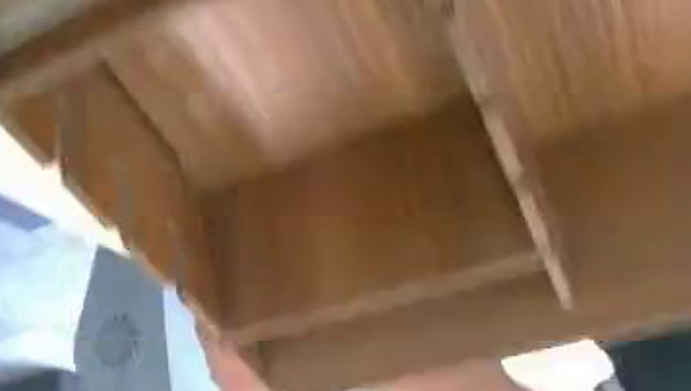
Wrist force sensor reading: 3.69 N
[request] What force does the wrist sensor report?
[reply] The wrist sensor reports a force of 3.69 N.
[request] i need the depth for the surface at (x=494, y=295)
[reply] Roughly 9.7 in from the viewpoint.
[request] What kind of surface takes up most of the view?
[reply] Most of the view is taken up by brown panels with a wood-like appearance.
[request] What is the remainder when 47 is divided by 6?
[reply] The remainder is 5.
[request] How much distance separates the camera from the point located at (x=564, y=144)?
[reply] It's 10.0 in away.
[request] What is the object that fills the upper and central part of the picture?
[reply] A brown, wood-like compartmented structure
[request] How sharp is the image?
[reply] The image is noticeably blurred and lacks fine detail.
